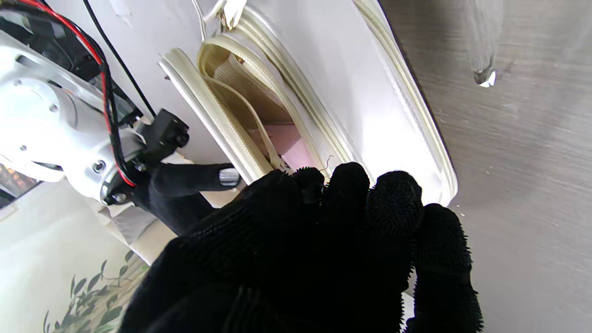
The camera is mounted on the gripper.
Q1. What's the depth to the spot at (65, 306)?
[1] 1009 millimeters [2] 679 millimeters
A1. 2

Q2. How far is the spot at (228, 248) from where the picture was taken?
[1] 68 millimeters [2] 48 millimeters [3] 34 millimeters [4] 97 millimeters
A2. 1

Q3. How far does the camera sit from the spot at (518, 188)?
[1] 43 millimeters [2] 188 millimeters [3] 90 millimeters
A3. 2

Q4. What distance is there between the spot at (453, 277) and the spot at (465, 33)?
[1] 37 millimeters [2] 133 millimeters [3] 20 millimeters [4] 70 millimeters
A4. 2

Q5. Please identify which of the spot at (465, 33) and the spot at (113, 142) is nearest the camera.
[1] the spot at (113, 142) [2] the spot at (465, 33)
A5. 2

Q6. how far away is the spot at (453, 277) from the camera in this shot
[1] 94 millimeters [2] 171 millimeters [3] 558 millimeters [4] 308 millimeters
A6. 1

